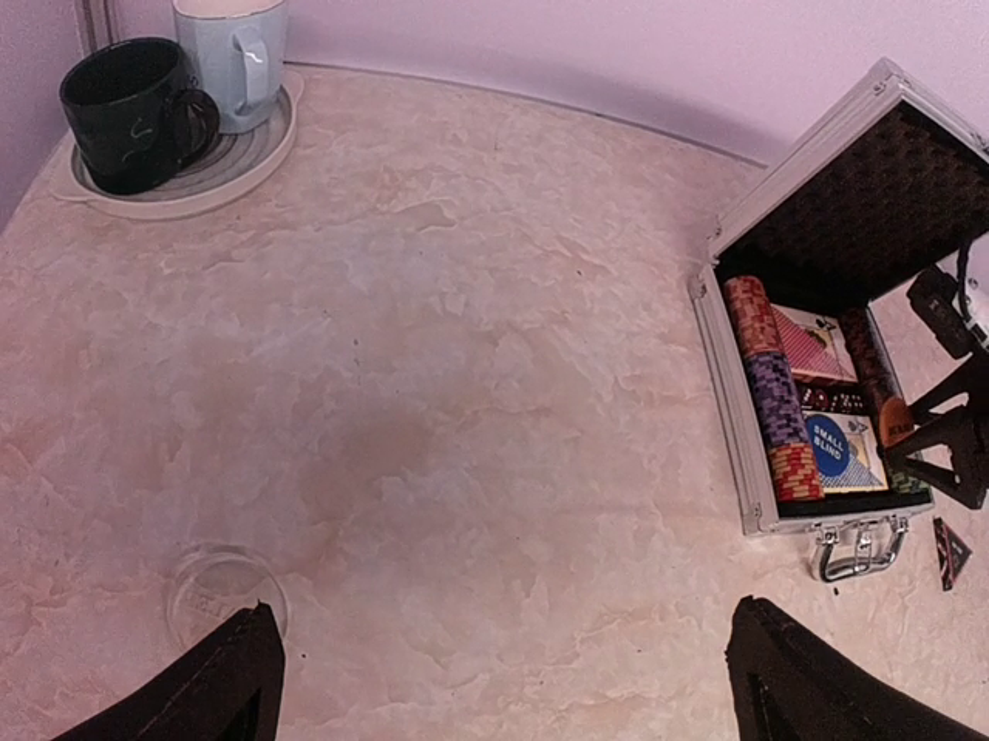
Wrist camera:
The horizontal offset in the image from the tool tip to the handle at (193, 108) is 7.6 inches left.
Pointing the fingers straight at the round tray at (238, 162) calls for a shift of 7.4 inches left and 2.8 inches up.
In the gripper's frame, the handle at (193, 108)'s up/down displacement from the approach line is 4.5 inches up.
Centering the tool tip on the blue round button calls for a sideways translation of 9.6 inches right.
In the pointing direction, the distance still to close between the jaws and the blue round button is 8.6 inches.
